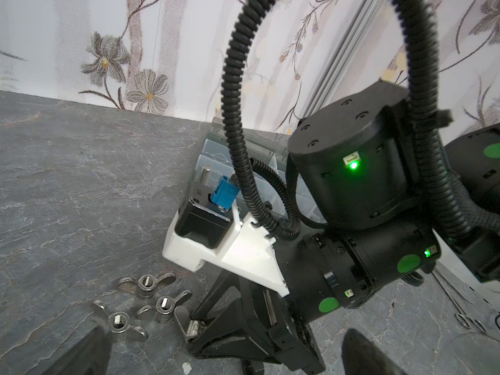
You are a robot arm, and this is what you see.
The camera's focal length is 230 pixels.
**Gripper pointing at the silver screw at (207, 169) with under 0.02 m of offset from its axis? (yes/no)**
No

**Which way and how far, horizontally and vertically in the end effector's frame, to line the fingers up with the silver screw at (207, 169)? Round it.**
Left 2 cm, down 3 cm

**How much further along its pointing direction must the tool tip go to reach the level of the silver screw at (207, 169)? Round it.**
28 cm

